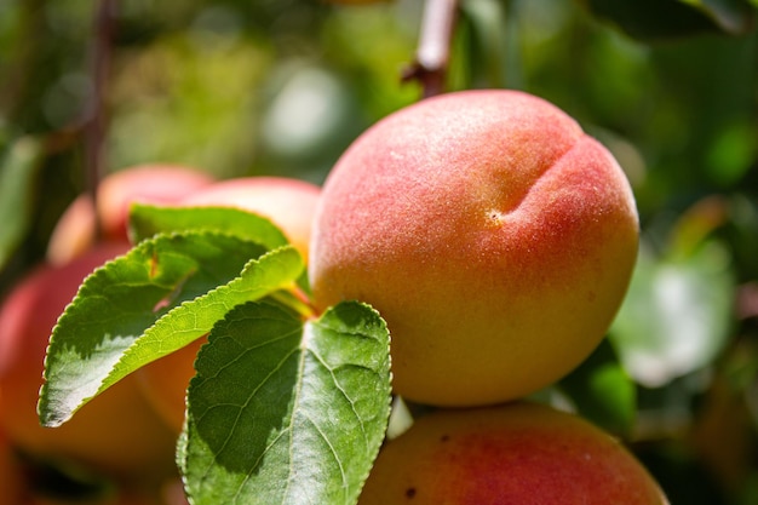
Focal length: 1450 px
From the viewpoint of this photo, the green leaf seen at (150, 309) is 23.0 cm away.
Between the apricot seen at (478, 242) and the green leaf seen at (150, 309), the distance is 5.4 cm.
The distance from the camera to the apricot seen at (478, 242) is 21.6 cm.
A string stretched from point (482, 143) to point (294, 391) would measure 4.7 cm.
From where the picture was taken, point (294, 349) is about 22.3 cm away.
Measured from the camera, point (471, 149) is 22.1 cm away.
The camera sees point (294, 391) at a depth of 21.6 cm.
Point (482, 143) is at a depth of 22.2 cm.
